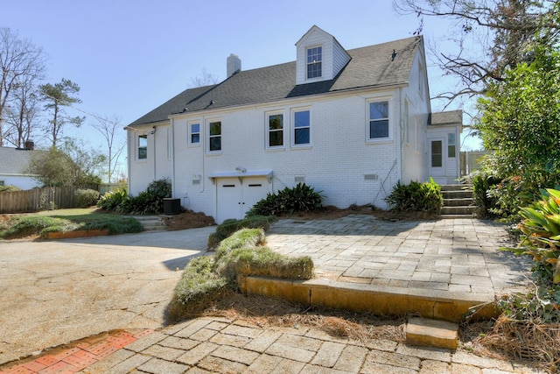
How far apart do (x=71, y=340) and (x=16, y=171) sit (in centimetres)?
2978

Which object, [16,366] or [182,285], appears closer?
[16,366]

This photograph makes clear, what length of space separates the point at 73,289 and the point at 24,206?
16.5 meters

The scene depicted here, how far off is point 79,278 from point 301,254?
358 cm

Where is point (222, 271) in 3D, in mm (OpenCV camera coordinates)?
(-743, 1089, 4117)

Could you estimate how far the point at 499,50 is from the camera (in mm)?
13555

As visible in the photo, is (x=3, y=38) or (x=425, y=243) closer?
(x=425, y=243)

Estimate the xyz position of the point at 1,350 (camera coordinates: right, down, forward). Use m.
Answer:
(-2.46, 1.45, 2.81)

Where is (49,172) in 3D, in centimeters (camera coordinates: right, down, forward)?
(-1424, -92, 1962)

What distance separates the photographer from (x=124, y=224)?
1170 cm

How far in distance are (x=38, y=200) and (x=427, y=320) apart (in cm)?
2056

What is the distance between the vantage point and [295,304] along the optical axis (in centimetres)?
342

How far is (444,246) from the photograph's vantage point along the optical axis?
5.37 m

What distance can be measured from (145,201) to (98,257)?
892 cm

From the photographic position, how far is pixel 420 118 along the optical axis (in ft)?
48.6

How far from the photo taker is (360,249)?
212 inches

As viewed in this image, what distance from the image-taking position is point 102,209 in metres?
17.0

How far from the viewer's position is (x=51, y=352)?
2748mm

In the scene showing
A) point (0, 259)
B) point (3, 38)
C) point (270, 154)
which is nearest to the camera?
point (0, 259)

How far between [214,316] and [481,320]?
2481 millimetres

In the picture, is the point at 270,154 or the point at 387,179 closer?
the point at 387,179

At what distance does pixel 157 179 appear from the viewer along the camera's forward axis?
1675cm

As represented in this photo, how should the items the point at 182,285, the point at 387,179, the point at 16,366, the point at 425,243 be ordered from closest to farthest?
the point at 16,366 < the point at 182,285 < the point at 425,243 < the point at 387,179
